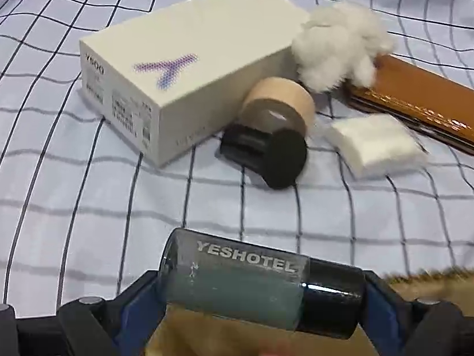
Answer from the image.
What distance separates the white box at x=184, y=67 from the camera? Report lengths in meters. 0.261 meters
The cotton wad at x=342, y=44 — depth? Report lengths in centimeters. 31.6 centimeters
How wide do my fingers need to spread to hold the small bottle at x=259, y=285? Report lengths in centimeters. 2.5 centimeters
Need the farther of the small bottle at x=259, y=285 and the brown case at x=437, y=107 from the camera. the brown case
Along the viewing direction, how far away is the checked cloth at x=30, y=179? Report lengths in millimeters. 248 millimeters
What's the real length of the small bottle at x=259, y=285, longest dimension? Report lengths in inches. 2.6 inches
